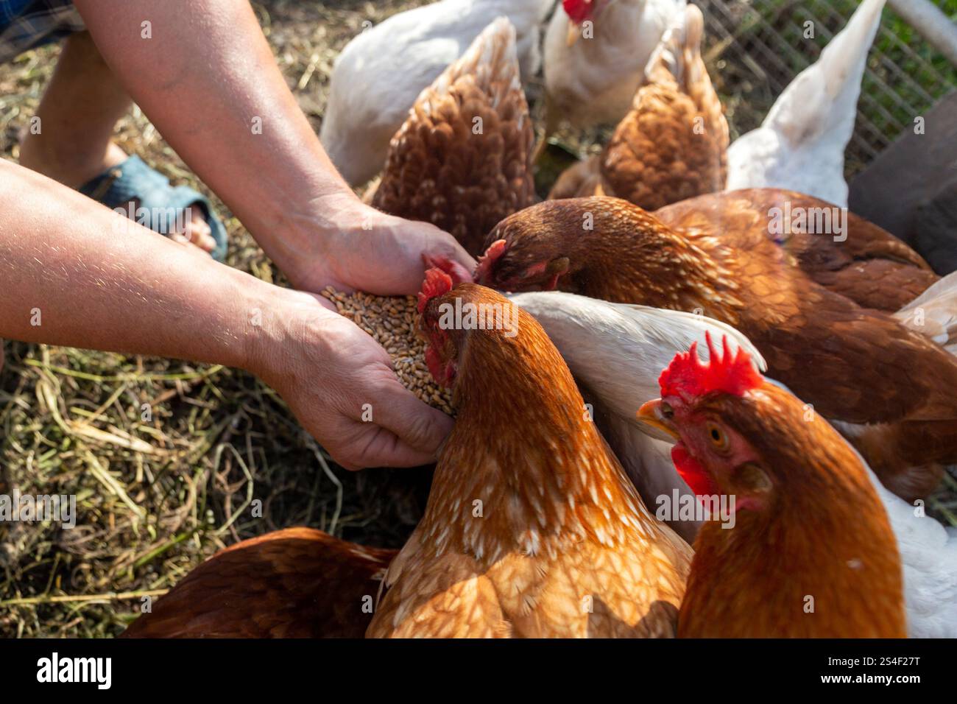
The blue sandal or the pile of grain, which one's closer? -> the pile of grain
